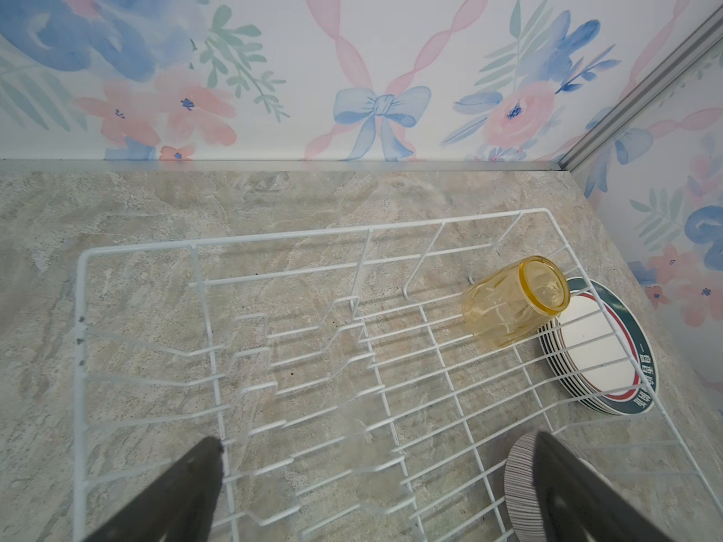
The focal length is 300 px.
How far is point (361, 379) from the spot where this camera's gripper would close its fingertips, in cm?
24.2

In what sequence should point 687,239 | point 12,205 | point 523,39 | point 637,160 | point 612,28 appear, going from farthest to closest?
point 637,160 → point 687,239 → point 612,28 → point 523,39 → point 12,205

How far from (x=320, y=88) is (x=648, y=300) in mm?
662

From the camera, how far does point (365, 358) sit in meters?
0.339

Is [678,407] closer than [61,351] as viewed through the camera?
No

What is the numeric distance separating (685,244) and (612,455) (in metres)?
0.410

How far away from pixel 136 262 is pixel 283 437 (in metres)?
0.219

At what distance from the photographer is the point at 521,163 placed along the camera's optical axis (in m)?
0.635

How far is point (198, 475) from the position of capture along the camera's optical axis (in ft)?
0.265

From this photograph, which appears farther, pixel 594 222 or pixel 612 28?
pixel 594 222

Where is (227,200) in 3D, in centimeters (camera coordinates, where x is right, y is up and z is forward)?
(-16.1, 8.0, 37.5)

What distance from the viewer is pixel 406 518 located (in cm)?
28.3

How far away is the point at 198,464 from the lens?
0.082 m

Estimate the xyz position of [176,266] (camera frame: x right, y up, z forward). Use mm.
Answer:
(-192, 4, 323)

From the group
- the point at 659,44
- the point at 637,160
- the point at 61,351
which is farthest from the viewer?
the point at 637,160

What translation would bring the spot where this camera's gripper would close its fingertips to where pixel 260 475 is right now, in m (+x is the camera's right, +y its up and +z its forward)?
(-0.091, -0.115, 0.173)

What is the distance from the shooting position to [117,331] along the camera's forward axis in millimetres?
282

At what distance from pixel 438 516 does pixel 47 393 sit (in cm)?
35.7

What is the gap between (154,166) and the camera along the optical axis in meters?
0.374

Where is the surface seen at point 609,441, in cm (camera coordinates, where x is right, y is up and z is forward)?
(33.3, -21.3, 38.9)

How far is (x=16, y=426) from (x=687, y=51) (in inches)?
37.37

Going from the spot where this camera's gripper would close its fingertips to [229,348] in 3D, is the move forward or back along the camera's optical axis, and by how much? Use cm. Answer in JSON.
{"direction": "forward", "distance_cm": 21.1}

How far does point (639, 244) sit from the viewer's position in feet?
1.956

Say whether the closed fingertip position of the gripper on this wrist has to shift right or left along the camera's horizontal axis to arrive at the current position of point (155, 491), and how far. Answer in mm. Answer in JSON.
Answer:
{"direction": "left", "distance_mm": 51}

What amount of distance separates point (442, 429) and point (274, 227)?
11.54 inches

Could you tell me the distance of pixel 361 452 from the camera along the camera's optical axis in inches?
11.67

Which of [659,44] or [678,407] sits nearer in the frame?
[678,407]
